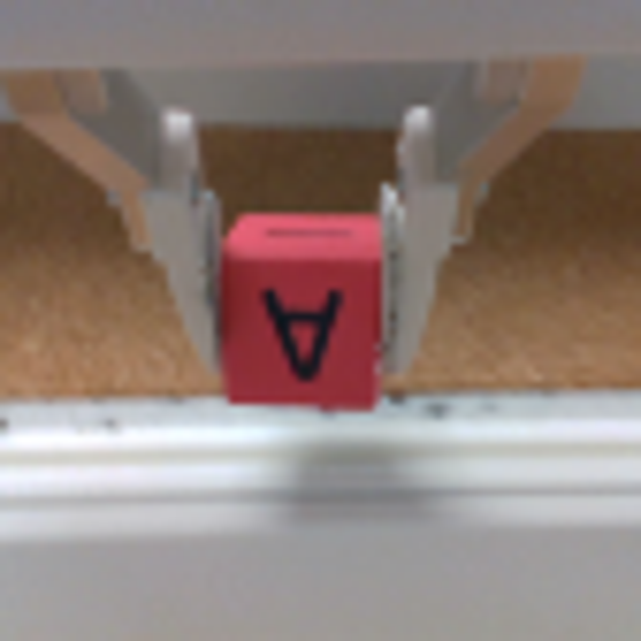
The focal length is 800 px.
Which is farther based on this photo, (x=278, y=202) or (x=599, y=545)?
(x=278, y=202)

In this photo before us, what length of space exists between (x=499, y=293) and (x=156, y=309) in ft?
0.40

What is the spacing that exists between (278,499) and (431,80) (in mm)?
294

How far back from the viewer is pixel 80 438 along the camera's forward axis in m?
0.23

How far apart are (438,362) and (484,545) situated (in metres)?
0.07

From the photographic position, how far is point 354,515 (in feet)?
0.70

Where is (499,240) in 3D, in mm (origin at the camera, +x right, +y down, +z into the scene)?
(70, -33, 330)

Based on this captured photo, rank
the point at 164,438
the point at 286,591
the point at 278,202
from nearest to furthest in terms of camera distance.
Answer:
the point at 286,591, the point at 164,438, the point at 278,202

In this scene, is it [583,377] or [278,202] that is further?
[278,202]

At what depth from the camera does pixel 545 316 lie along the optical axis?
27.9 cm

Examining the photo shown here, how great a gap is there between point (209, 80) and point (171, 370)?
25.0 centimetres

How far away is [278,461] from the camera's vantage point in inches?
8.95

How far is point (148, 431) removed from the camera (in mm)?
235

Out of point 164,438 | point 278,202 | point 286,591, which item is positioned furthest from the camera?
point 278,202

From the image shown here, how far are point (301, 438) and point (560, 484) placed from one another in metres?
0.07

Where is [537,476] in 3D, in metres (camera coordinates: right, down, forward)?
(0.059, 0.043, 0.225)

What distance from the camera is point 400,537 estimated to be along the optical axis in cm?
20.7

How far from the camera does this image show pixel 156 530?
20.6 centimetres

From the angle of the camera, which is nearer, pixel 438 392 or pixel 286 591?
pixel 286 591

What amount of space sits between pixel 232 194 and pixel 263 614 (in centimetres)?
22.9

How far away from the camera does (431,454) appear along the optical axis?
23.2 cm

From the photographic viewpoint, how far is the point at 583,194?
14.86 inches

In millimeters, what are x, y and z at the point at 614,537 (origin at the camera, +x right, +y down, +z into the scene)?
(73, 56, 208)
